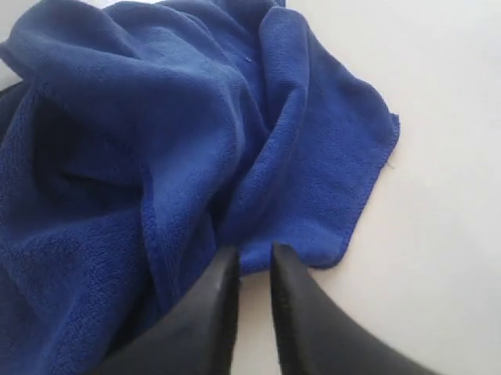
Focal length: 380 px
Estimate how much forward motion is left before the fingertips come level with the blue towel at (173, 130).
0.090 metres.
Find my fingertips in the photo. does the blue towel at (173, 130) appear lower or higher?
The blue towel at (173, 130) is higher in the photo.
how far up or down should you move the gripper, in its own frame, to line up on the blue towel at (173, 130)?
It's 0.022 metres up in the gripper's frame.
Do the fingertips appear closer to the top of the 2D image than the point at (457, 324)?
Yes.
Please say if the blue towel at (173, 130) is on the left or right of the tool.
It's left for the blue towel at (173, 130).
